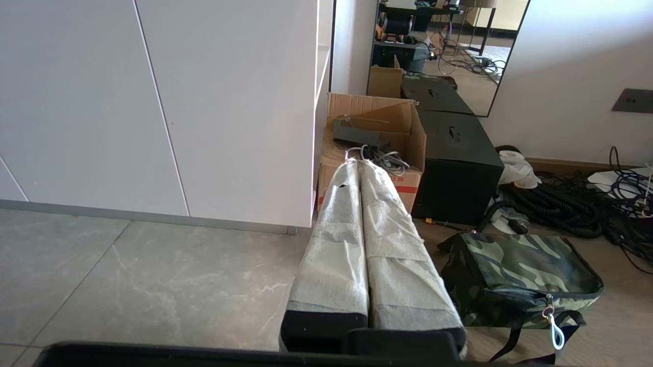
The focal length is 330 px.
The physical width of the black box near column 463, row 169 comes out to 231 millimeters.
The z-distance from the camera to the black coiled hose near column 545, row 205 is 1189 millimeters.
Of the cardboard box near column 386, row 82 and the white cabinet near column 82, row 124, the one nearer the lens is the white cabinet.
